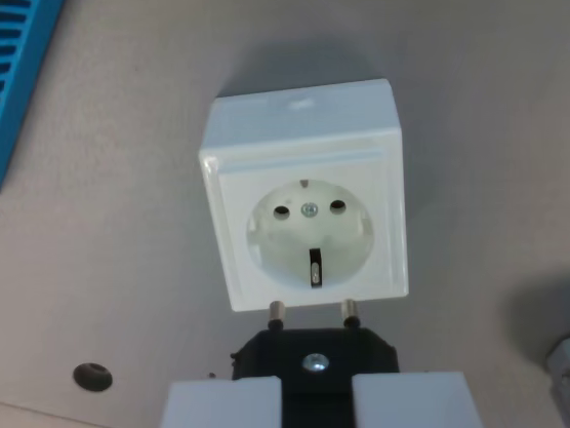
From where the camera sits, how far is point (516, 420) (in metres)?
0.299

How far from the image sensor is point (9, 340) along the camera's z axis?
0.285 metres

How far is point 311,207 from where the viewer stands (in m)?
0.209

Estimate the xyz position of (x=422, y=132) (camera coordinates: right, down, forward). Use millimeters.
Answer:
(51, -30, 230)

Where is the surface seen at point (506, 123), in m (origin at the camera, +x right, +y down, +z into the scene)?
(0.082, -0.033, 0.227)

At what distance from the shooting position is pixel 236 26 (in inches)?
8.45

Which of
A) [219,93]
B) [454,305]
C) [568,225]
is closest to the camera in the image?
[219,93]

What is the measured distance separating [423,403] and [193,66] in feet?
0.509

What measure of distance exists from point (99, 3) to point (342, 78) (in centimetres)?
8.6

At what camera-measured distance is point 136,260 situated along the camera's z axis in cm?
26.2

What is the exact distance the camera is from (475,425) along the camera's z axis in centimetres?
9.9

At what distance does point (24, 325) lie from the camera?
0.281 m

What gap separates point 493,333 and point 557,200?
0.068 metres

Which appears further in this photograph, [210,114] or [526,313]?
[526,313]

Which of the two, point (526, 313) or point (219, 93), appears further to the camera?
point (526, 313)

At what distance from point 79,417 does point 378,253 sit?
0.191 m

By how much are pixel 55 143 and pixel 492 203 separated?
0.169m

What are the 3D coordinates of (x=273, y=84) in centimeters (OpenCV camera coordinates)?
(-0.4, -4.6, 22.4)

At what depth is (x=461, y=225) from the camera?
0.814 feet

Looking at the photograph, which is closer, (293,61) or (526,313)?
(293,61)

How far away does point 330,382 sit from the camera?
0.112 meters

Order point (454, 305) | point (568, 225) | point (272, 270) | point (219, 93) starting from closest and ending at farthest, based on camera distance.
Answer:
point (272, 270), point (219, 93), point (568, 225), point (454, 305)

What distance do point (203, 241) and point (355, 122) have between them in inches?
3.73
